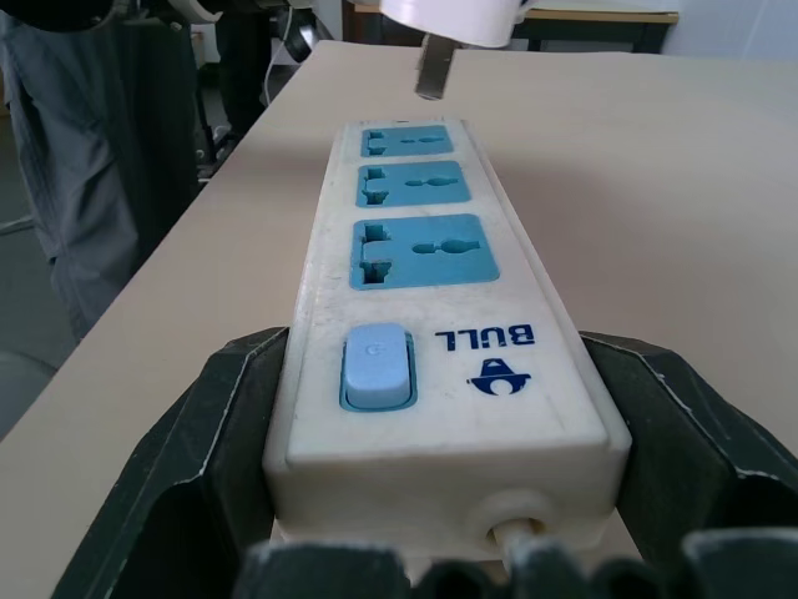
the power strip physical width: 55mm
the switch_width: 10mm
